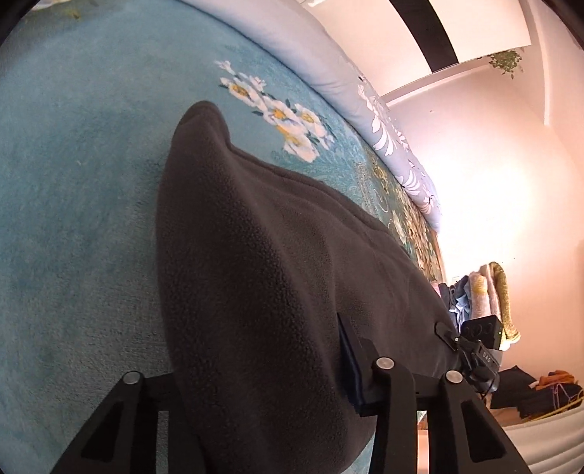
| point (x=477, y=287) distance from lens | 18 in. |
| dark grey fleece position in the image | (x=270, y=292) |
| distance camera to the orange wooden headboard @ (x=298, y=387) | Not visible. |
